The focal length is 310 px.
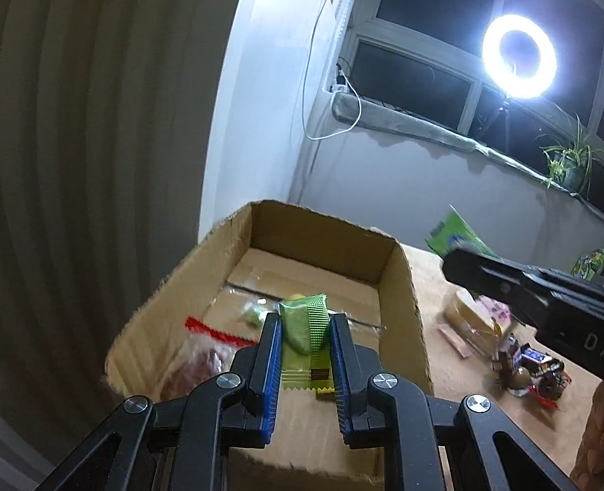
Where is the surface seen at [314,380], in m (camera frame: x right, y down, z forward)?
(0.005, 0.051, 0.108)

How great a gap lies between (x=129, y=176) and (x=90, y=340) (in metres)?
0.22

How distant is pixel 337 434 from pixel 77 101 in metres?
0.32

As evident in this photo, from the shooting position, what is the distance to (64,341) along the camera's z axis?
245 millimetres

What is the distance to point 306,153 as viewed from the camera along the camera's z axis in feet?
2.73

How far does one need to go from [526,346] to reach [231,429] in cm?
36.5

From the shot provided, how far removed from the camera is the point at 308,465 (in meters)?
0.15

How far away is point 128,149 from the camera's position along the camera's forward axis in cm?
20.0

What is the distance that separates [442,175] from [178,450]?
35.51 inches

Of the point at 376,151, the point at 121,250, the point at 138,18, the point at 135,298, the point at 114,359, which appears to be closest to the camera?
the point at 114,359

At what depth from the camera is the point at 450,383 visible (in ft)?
0.79

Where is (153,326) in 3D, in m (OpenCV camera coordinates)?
(-0.091, 0.050, 0.168)

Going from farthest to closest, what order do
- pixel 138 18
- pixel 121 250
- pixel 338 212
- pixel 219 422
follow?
pixel 338 212 → pixel 121 250 → pixel 138 18 → pixel 219 422

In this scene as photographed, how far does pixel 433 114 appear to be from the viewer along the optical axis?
4.637ft

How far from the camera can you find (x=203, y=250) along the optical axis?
0.757 ft

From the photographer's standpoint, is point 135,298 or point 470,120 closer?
point 135,298

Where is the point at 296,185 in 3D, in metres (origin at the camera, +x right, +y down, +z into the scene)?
(-0.016, -0.172, 0.879)

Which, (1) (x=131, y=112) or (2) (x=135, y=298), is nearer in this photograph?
(1) (x=131, y=112)

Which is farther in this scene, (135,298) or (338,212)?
(338,212)

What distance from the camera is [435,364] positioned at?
0.26 metres

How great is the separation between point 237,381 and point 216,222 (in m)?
0.21

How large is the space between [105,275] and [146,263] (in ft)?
0.23

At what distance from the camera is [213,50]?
0.16 meters
